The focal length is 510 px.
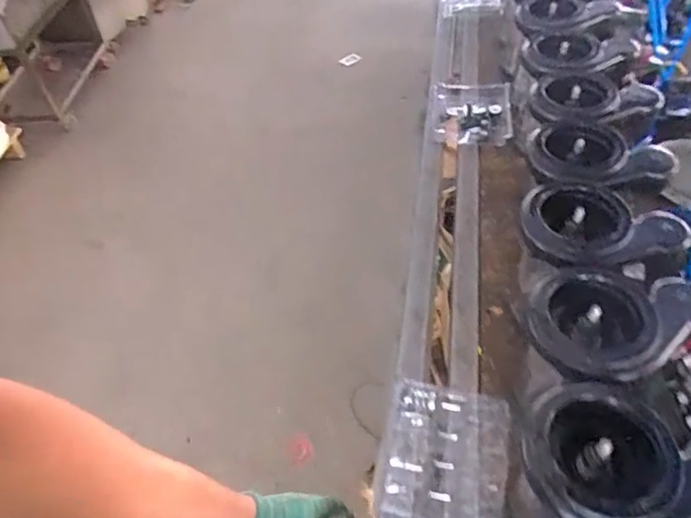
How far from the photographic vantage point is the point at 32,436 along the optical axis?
380mm

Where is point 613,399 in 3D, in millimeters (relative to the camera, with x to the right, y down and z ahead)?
(220, 116, 428)

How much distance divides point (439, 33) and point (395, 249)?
81.1 cm

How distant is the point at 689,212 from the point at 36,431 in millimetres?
885

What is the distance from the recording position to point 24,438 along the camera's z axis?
37.7cm

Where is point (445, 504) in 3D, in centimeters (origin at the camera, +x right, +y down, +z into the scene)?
(10.6, 26.1, 54.9)

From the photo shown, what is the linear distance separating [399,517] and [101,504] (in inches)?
11.57

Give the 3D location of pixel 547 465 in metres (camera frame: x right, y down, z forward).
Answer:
(0.162, 0.166, 0.416)

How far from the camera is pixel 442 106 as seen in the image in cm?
101.1

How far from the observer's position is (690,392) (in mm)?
578

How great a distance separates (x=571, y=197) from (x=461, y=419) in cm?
29.1

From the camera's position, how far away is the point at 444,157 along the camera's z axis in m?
1.889

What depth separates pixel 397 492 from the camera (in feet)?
1.842

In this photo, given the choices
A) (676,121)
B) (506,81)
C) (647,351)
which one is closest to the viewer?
(647,351)

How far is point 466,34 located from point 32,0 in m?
2.165

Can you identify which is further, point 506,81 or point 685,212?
point 506,81

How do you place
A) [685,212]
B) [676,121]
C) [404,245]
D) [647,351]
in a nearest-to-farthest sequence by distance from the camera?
[647,351] < [685,212] < [676,121] < [404,245]

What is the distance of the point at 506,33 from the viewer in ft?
3.236

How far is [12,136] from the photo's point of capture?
2.106 metres

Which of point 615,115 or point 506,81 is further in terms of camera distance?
point 506,81

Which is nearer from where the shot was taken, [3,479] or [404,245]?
[3,479]

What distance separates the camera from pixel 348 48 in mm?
2541

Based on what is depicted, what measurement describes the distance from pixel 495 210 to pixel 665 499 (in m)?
0.516
